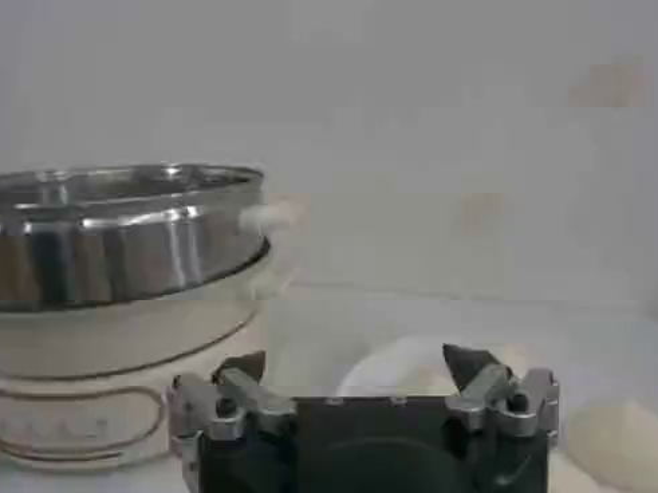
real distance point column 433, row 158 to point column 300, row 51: 25.5 cm
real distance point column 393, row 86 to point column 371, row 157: 10.7 cm
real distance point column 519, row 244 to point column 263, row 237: 43.8 cm
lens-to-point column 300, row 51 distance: 65.7 cm
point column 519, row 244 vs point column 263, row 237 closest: point column 263, row 237
